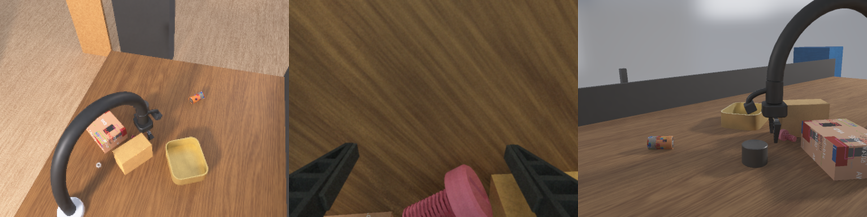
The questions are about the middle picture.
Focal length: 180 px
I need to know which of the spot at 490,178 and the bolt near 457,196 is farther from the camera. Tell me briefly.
The spot at 490,178 sits farther back.
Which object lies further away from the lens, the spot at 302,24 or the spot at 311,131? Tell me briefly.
The spot at 311,131.
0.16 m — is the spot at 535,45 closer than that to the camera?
Yes
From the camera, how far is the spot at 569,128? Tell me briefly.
Its depth is about 0.097 m.
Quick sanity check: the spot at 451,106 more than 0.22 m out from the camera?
No
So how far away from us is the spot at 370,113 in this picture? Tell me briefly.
Its depth is about 0.095 m.
